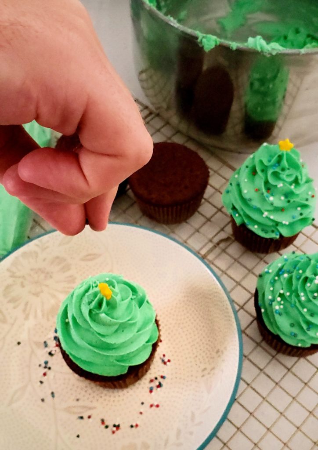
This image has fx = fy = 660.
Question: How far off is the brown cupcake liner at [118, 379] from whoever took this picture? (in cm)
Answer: about 45.4 cm

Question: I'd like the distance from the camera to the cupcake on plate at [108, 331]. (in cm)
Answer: about 43.9 cm

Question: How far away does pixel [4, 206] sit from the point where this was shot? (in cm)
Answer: about 51.5 cm

